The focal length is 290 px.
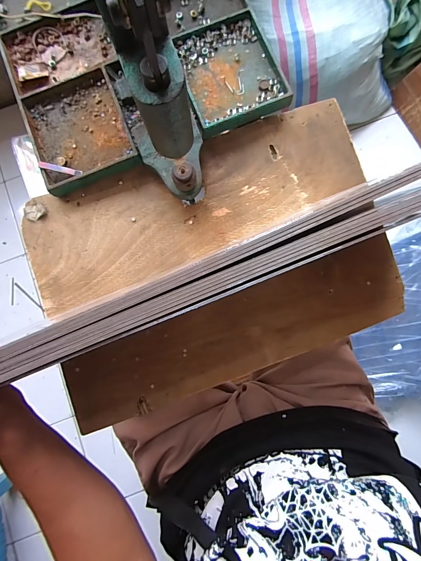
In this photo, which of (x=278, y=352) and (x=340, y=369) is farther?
(x=340, y=369)

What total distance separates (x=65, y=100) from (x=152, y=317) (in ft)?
1.180

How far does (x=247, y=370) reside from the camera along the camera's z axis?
39.2 cm

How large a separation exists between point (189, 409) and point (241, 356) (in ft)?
0.498

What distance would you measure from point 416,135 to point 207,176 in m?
1.188

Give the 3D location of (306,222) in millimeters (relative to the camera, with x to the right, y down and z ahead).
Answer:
(89, -54, 265)

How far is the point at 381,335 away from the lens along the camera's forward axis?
1006 mm

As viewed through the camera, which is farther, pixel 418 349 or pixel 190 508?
pixel 418 349

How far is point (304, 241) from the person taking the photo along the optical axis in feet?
0.869

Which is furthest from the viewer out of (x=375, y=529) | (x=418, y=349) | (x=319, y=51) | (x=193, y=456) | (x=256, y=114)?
(x=418, y=349)

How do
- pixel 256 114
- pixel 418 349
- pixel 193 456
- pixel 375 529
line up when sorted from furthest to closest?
pixel 418 349 > pixel 193 456 > pixel 256 114 > pixel 375 529

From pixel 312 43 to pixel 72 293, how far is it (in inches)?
41.10

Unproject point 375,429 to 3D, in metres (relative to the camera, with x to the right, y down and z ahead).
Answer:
(0.237, 0.212, 0.428)

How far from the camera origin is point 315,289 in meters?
0.397

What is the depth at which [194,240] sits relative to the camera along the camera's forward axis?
1.302 ft

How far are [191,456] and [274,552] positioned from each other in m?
0.155

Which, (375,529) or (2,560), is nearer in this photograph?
(375,529)

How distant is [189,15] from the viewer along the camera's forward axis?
40.5cm

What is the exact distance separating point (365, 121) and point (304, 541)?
1.333 meters

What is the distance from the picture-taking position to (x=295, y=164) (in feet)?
1.318

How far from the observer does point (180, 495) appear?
1.398 feet

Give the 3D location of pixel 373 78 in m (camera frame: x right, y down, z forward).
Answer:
(0.595, -0.739, 1.016)

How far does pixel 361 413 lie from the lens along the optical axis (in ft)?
1.447
